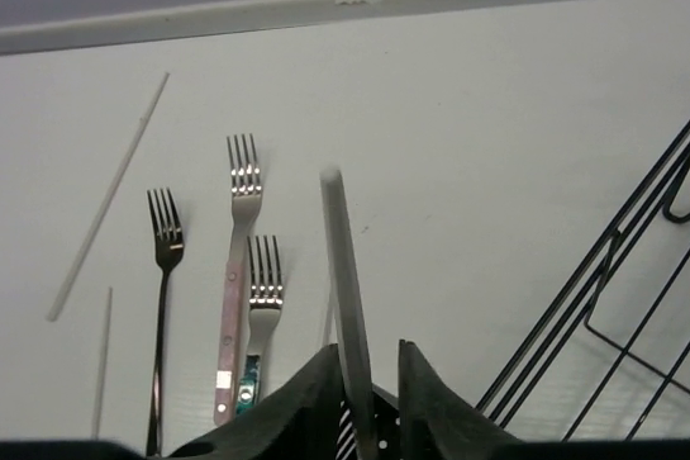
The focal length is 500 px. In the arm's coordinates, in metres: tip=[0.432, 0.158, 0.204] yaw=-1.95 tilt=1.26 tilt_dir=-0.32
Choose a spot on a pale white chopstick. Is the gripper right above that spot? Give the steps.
Pale white chopstick: pixel (69, 283)
Spot straight below the gripper: (436, 424)
Error right in the image ≈ -0.286 m
Error up in the image ≈ 0.118 m
Image right, in the arm's axes = (cos(yaw), sin(yaw)) = (cos(-1.95), sin(-1.95)) = (-0.370, -0.929)
Image up, in the arm's axes = (-sin(yaw), cos(yaw)) = (0.929, -0.370)
Move = error right × image right + error up × image up = -0.286 × (-0.370, -0.929) + 0.118 × (0.929, -0.370) = (0.215, 0.222) m
New position = tip + move = (0.432, 0.158) + (0.215, 0.222) = (0.647, 0.380) m
Distance to move = √(0.215² + 0.222²) = 0.309 m
Lined up (within 0.02 m)? 0.309 ≥ 0.02, so no
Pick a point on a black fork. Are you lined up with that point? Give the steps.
Black fork: pixel (170, 245)
Spot straight below the gripper: (436, 424)
Error right in the image ≈ -0.196 m
Error up in the image ≈ 0.138 m
Image right, in the arm's axes = (cos(yaw), sin(yaw)) = (cos(-1.95), sin(-1.95)) = (-0.370, -0.929)
Image up, in the arm's axes = (-sin(yaw), cos(yaw)) = (0.929, -0.370)
Move = error right × image right + error up × image up = -0.196 × (-0.370, -0.929) + 0.138 × (0.929, -0.370) = (0.201, 0.131) m
New position = tip + move = (0.432, 0.158) + (0.201, 0.131) = (0.633, 0.289) m
Distance to move = √(0.201² + 0.131²) = 0.240 m
Lined up (within 0.02 m)? 0.240 ≥ 0.02, so no
